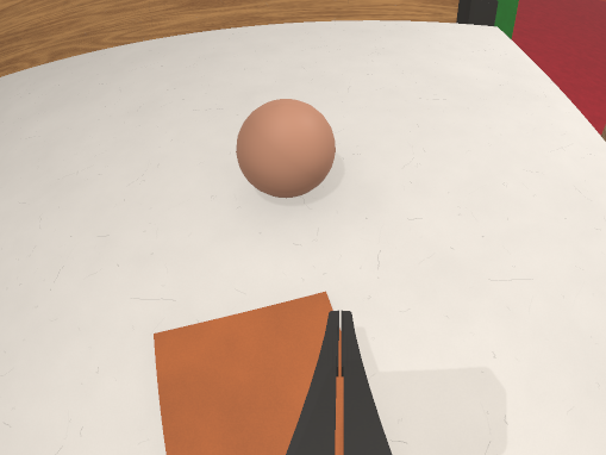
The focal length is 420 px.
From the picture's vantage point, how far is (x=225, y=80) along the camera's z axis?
37.2cm

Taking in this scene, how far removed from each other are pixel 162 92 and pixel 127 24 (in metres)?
0.404

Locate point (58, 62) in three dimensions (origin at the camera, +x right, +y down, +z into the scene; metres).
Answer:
(-0.337, -0.226, 0.483)

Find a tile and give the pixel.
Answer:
(238,400)

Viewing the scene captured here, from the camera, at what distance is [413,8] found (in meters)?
0.634

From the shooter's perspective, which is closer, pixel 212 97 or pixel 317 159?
pixel 317 159

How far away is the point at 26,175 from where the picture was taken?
11.74 inches

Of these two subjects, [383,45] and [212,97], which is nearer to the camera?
[212,97]

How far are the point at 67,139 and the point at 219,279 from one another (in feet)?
0.748

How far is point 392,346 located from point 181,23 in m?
0.673

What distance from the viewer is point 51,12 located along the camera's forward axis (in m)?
0.609

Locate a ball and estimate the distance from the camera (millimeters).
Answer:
(286, 148), 211 millimeters

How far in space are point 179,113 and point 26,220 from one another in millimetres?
150

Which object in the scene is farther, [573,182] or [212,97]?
[212,97]

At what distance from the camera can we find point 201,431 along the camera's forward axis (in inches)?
6.04

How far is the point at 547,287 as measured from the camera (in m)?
0.192

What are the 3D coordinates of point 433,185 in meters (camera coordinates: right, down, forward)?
(0.081, -0.027, 0.252)

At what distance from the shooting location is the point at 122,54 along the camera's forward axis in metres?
0.461

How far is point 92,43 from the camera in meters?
0.664
